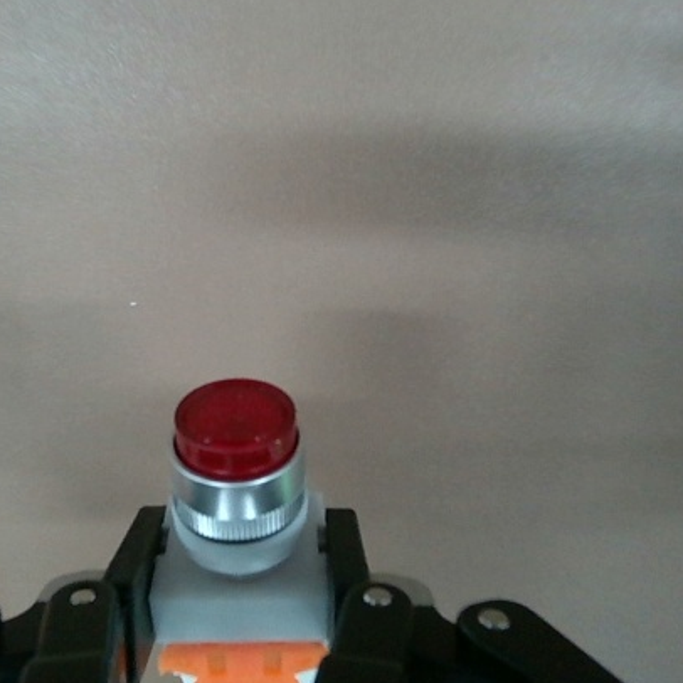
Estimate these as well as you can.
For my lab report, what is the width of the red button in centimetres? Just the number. 2.3
